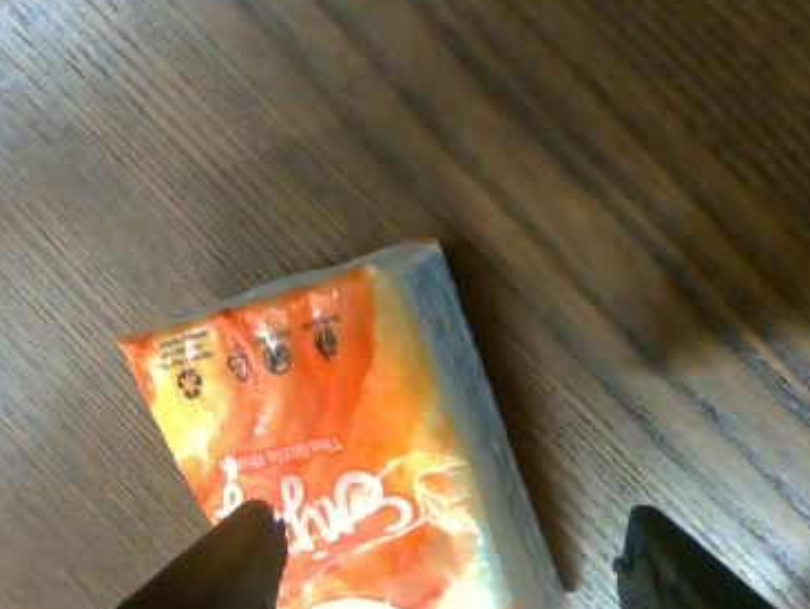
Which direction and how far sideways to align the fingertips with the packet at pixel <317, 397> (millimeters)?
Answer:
left by 19 mm
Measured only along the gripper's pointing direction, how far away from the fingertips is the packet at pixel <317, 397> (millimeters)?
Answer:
17 mm
